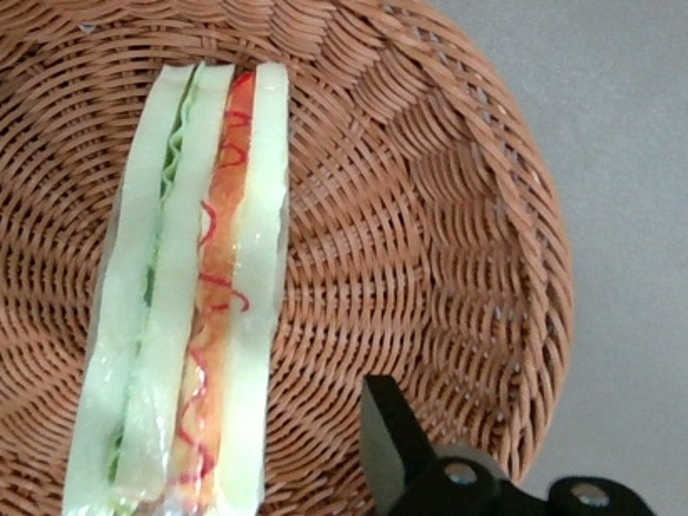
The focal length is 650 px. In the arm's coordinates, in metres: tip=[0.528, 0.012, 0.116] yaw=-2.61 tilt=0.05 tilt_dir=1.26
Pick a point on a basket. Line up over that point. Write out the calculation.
Basket: at (426, 200)
Going straight down, the gripper lands at: (216, 364)
Gap right in the picture ~ 0.074 m
Gap up in the picture ~ 0.024 m
Picture right, in the arm's axes = (cos(yaw), sin(yaw)) = (cos(-2.61), sin(-2.61)) = (-0.862, -0.507)
Picture up, in the arm's axes = (-sin(yaw), cos(yaw)) = (0.507, -0.862)
Move = gap right * picture right + gap up * picture up = 0.074 * (-0.862, -0.507) + 0.024 * (0.507, -0.862) = (-0.052, -0.058) m
Goal = tip + move = (0.528, 0.012) + (-0.052, -0.058) = (0.476, -0.046) m
Length of the move = sqrt((-0.052)**2 + (-0.058)**2) = 0.078 m
Lined up before the move (within 0.02 m)? 0.078 >= 0.02, so no
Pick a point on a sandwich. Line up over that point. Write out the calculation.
Sandwich: at (193, 310)
Going straight down, the gripper lands at: (216, 364)
Gap right in the picture ~ -0.008 m
Gap up in the picture ~ 0.010 m
Picture right, in the arm's axes = (cos(yaw), sin(yaw)) = (cos(-2.61), sin(-2.61)) = (-0.862, -0.507)
Picture up, in the arm's axes = (-sin(yaw), cos(yaw)) = (0.507, -0.862)
Move = gap right * picture right + gap up * picture up = -0.008 * (-0.862, -0.507) + 0.010 * (0.507, -0.862) = (0.012, -0.005) m
Goal = tip + move = (0.528, 0.012) + (0.012, -0.005) = (0.540, 0.007) m
Length of the move = sqrt(0.012**2 + (-0.005)**2) = 0.013 m
Lined up before the move (within 0.02 m)? 0.013 < 0.02, so yes
